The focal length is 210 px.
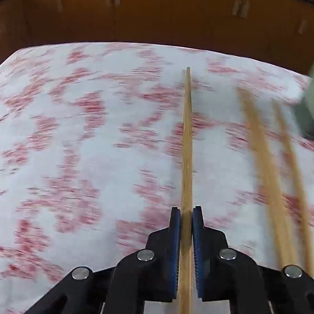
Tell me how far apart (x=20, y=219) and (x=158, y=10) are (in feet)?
4.295

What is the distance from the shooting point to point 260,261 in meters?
0.110

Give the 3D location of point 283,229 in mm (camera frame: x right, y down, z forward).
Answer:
(85, 51, 121)

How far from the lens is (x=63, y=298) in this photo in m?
0.056

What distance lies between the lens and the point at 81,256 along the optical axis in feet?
0.372

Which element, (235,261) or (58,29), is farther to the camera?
(58,29)

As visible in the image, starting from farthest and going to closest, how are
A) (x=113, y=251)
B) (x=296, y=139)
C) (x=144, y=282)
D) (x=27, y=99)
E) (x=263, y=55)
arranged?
1. (x=263, y=55)
2. (x=27, y=99)
3. (x=296, y=139)
4. (x=113, y=251)
5. (x=144, y=282)

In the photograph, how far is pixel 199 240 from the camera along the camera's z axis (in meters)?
0.088

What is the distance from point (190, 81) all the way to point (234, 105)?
0.180ft

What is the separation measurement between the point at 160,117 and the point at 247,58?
18.1 cm

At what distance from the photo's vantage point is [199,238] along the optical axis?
8.9 centimetres

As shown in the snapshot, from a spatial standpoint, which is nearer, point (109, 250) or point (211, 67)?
point (109, 250)

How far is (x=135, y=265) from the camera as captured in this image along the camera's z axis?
72 mm

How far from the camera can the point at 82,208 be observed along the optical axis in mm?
133

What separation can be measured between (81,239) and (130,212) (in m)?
0.037

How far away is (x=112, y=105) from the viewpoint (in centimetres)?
19.6

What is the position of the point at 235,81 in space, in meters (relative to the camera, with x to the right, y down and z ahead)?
(0.089, -0.090, 0.225)
